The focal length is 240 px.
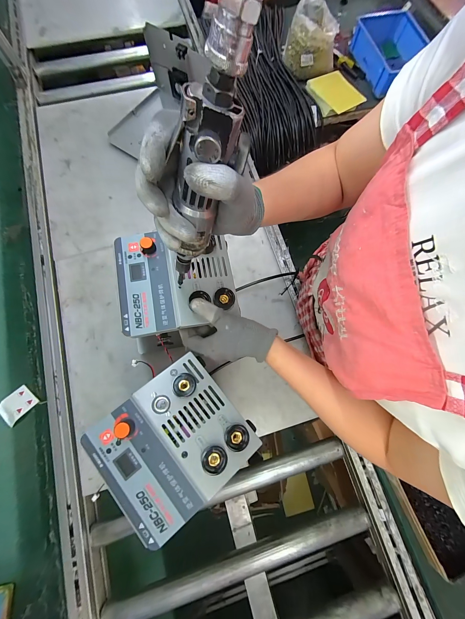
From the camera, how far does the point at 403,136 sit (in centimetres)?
20.4

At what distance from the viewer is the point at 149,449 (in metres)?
0.295

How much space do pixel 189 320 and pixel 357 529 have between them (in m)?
0.595

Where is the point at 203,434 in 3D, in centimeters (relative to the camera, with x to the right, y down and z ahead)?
(-3.5, 15.9, 30.3)

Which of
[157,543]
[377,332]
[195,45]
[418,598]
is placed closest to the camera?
[377,332]

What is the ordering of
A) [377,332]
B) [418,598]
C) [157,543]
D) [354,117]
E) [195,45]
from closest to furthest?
[377,332]
[157,543]
[418,598]
[354,117]
[195,45]

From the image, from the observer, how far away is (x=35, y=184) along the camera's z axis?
0.777 metres

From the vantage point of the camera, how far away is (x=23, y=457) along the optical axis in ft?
1.776

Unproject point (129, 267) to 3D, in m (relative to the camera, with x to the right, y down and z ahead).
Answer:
(-0.150, -0.059, 0.364)

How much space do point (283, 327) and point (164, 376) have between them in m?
0.392

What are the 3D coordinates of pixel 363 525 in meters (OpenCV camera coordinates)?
(0.290, 0.478, 0.510)

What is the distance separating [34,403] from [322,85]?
1.321 meters

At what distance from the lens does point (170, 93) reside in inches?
33.34

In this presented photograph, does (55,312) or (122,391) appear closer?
(122,391)

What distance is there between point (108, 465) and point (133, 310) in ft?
0.634

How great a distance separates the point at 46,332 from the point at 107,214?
0.365 meters

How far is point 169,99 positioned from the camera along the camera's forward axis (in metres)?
0.862

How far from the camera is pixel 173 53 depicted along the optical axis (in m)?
0.718

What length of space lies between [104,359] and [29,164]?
0.673 meters

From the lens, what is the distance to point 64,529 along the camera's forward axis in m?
0.513

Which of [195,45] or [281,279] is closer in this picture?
[281,279]

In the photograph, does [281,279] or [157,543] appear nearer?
[157,543]

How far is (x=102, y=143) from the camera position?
79.5cm
